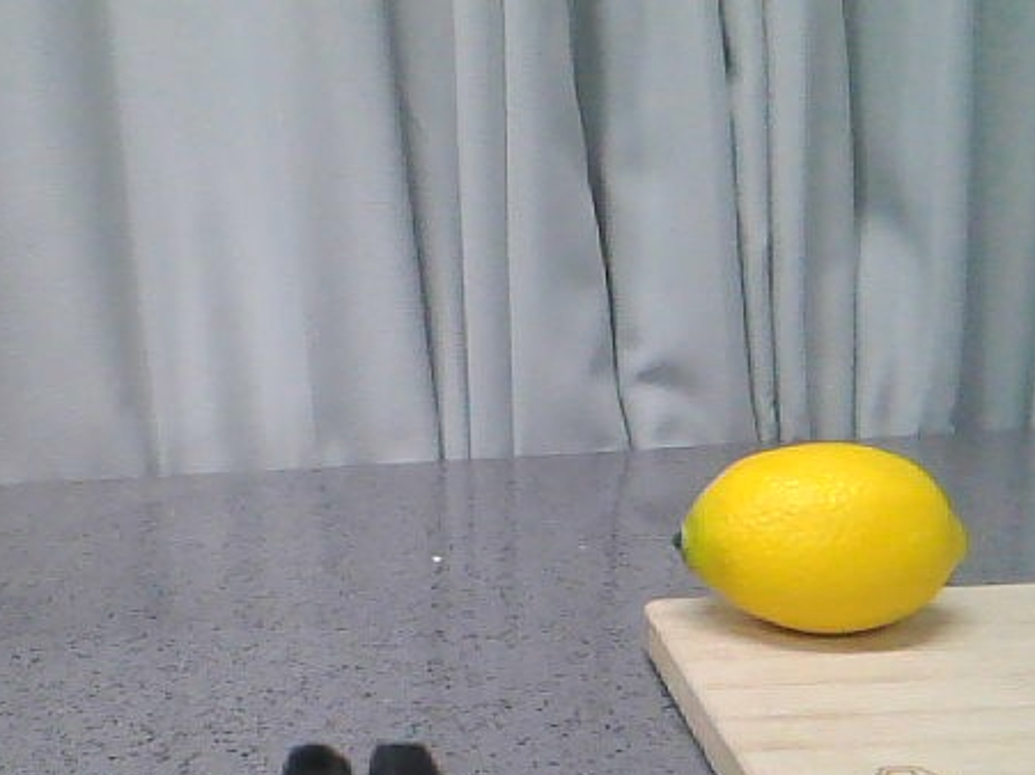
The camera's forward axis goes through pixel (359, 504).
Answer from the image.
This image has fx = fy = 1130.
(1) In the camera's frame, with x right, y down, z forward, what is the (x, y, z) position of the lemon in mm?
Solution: 149, 11, 365
